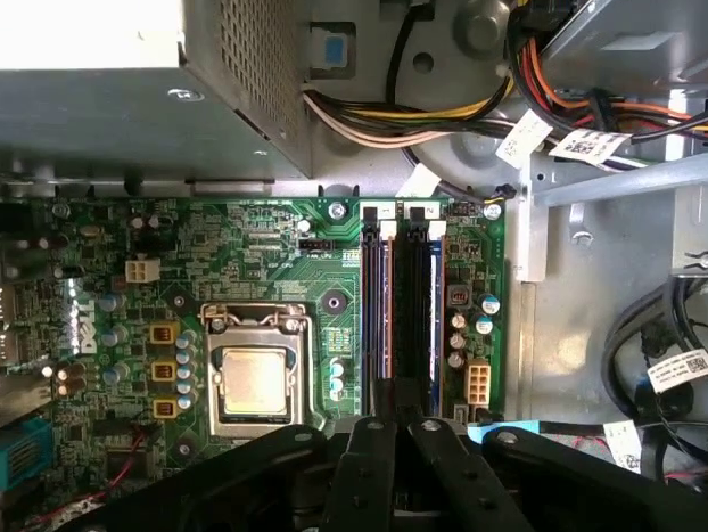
> Tell me the distance from the viewpoint to the green motherboard at (246, 256). Answer in cm. A rough figure will do. Just the number.
22
> Estimate the distance that separates pixel (11, 508) and the square silver processor at (255, 378). Answer in cm. A rough figure will do. Just the number.
13
